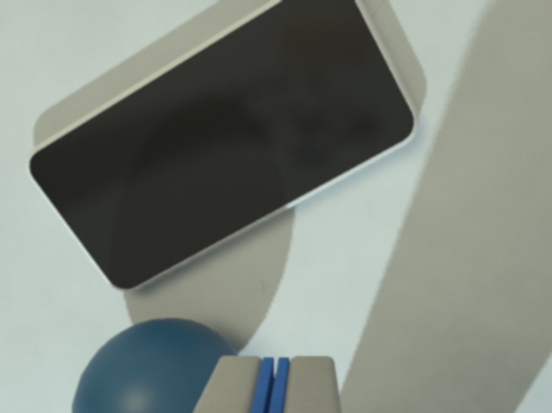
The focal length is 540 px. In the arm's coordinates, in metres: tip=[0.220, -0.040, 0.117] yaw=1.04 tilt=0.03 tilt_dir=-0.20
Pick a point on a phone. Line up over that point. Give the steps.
Phone: pixel (225, 138)
Where the gripper would land: (302, 206)
Offset right in the picture ≈ -0.028 m
Offset up in the picture ≈ 0.029 m
Picture right, in the arm's axes = (cos(yaw), sin(yaw)) = (cos(1.04), sin(1.04)) = (0.506, 0.862)
Picture up, in the arm's axes = (-sin(yaw), cos(yaw)) = (-0.862, 0.506)
Move = offset right × picture right + offset up × picture up = -0.028 × (0.506, 0.862) + 0.029 × (-0.862, 0.506) = (-0.039, -0.009) m
Target = tip + move = (0.220, -0.040) + (-0.039, -0.009) = (0.181, -0.049) m
Length of the move = √((-0.039)² + (-0.009)²) = 0.040 m
Lined up to begin with (within 0.02 m)? 0.040 ≥ 0.02, so no
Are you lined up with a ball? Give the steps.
Ball: pixel (148, 375)
Where the gripper would land: (302, 206)
Offset right in the picture ≈ -0.051 m
Offset up in the picture ≈ -0.044 m
Picture right, in the arm's axes = (cos(yaw), sin(yaw)) = (cos(1.04), sin(1.04)) = (0.506, 0.862)
Picture up, in the arm's axes = (-sin(yaw), cos(yaw)) = (-0.862, 0.506)
Move = offset right × picture right + offset up × picture up = -0.051 × (0.506, 0.862) + (-0.044) × (-0.862, 0.506) = (0.012, -0.066) m
Target = tip + move = (0.220, -0.040) + (0.012, -0.066) = (0.232, -0.106) m
Length of the move = √(0.012² + (-0.066)²) = 0.067 m
Lined up (within 0.02 m)? 0.067 ≥ 0.02, so no
